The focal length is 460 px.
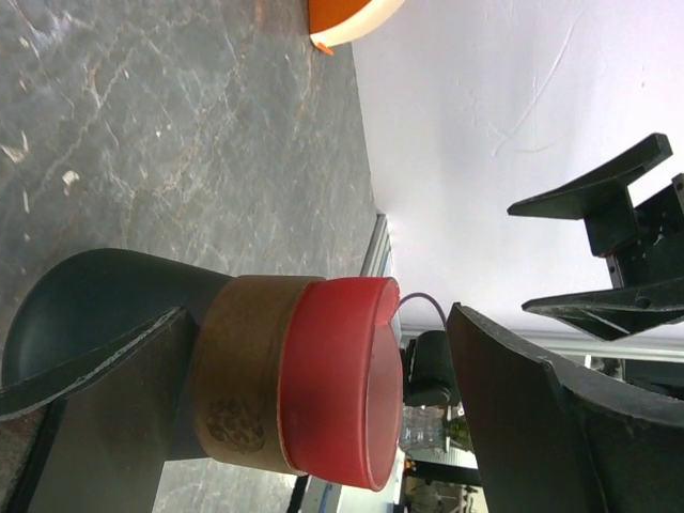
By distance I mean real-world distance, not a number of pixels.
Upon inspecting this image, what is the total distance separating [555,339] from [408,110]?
1.755 ft

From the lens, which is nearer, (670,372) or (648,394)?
(648,394)

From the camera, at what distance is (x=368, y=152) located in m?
0.758

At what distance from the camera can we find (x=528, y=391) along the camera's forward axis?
0.093 m

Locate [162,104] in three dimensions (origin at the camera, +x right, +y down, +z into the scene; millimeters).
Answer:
(-96, -82, 244)

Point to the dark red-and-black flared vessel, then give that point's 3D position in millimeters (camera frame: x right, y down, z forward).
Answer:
[313,385], at (-8, 36, 130)

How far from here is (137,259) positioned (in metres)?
0.192

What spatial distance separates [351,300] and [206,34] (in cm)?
22.4

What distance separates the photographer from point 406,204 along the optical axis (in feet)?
2.656

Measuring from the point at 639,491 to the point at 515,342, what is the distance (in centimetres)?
4.9

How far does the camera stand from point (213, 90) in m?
0.290

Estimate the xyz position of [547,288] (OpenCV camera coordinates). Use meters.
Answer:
(0.375, 0.058, 0.857)

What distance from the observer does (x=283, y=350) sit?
0.443 feet

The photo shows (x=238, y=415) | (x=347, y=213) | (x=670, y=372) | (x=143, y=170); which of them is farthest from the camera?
(x=670, y=372)

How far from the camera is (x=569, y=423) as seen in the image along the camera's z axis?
0.078 meters

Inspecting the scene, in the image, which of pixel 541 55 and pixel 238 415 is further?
pixel 541 55

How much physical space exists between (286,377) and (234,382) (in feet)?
0.054

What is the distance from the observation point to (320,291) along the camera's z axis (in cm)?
14.9
